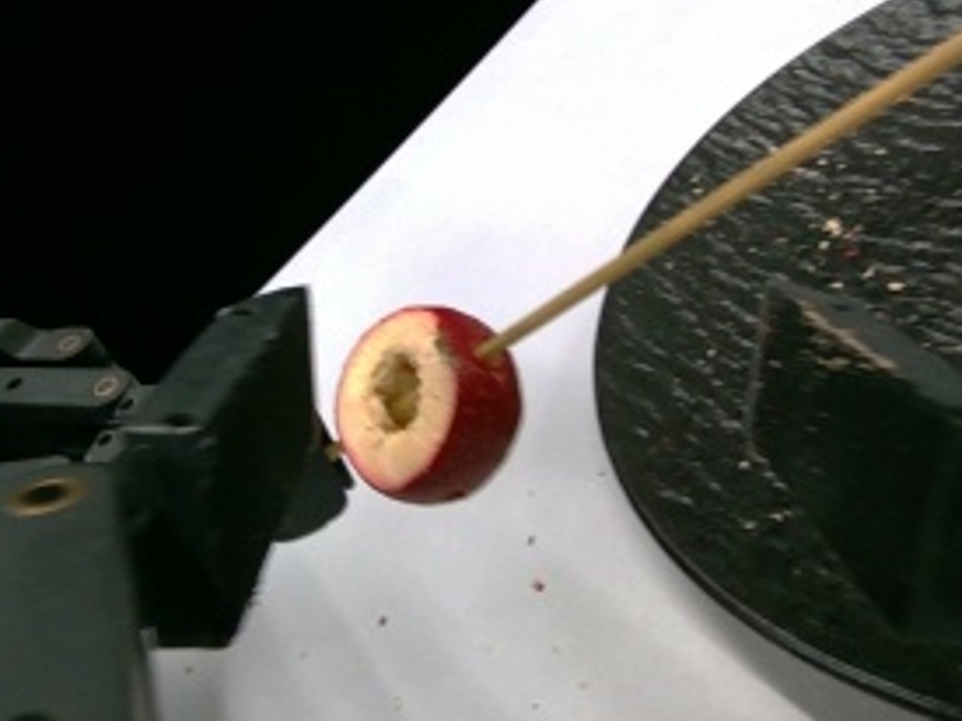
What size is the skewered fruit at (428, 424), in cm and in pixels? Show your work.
True size ~ 3.1 cm
Edge pixels: (428, 306), (428, 502)
Size in pixels = 502 - 306 = 196 px
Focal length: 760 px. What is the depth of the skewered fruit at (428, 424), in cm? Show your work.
Depth = focal length * true size / size in pixels = 760 * 3.1 / 196 = 12.0 cm
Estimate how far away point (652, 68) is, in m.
0.363
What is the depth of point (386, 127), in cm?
121.8
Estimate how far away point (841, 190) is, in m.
0.205
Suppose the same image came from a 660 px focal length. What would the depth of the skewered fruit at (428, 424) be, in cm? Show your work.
Depth = focal length * true size / size in pixels = 660 * 3.1 / 196 = 10.4 cm
